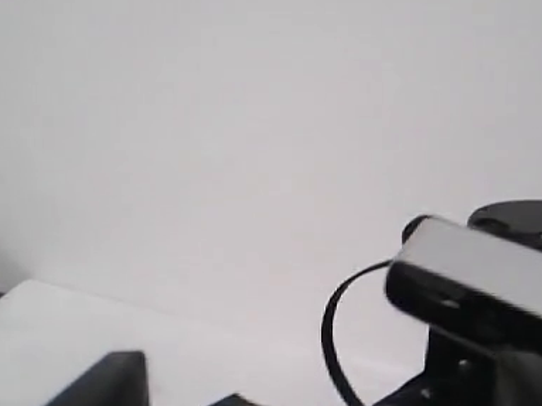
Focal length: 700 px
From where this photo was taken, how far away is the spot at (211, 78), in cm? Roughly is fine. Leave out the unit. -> 73
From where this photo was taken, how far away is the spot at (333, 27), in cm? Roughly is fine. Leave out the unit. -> 69
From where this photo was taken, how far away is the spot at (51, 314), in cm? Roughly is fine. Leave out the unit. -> 75
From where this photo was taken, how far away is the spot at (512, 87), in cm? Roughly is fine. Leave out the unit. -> 66
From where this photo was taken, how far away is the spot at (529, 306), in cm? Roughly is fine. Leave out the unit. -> 18
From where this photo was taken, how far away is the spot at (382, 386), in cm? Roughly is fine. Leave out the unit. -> 69
